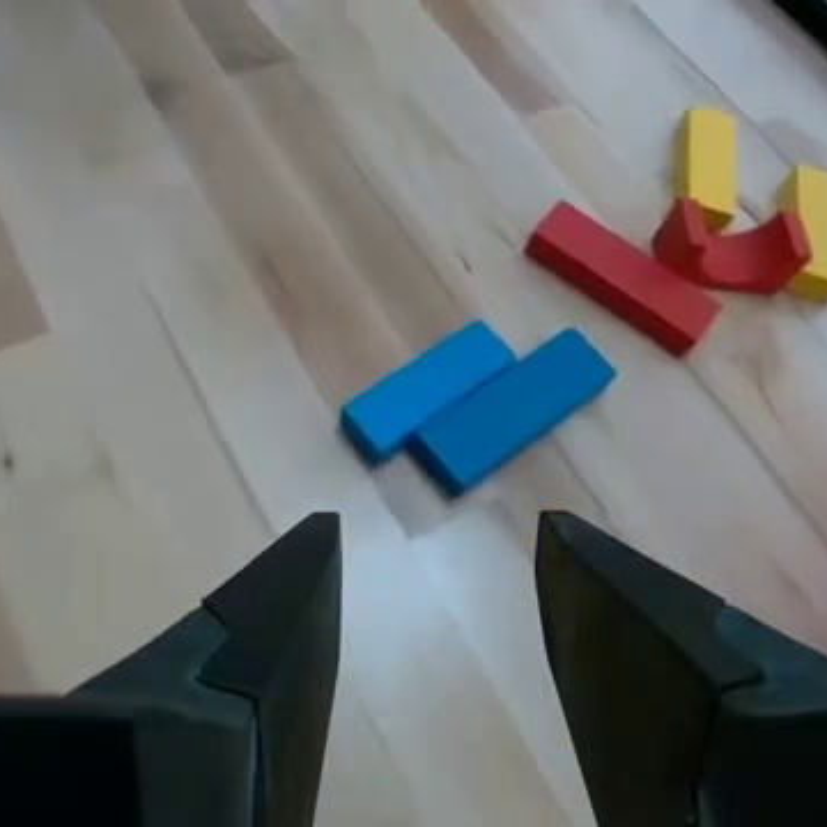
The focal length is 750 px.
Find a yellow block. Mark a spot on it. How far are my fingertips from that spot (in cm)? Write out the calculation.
Where the fingertips would meet: at (438, 544), depth: about 10.9 cm
Yellow block: at (708, 127), depth: about 39.6 cm
Forward = object depth - fingertip depth = 39.6 - 10.9 = 28.7 cm
Right of the fingertips: about 17.2 cm
Down from the fingertips: about -17.3 cm
Straight-line distance = sqrt(forward^2 + right^2 + down^2) = sqrt(28.7^2 + 17.2^2 + (-17.3)^2) = 37.7 cm
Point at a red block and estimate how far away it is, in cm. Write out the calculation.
Position in the image: (575, 249)
Opposite edges: (540, 223), (702, 332)
Size in pixels = sqrt((702 - 540)^2 + (332 - 223)^2) = 195 px
Actual size: about 8.8 cm
Distance = focal length * actual size / size in pixels = 750 * 8.8 / 195 = 33.8 cm
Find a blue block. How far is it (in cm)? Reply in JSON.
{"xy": [469, 357], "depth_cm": 31.0}
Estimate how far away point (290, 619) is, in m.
0.073
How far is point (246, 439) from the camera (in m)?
0.296
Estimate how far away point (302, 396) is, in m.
0.308
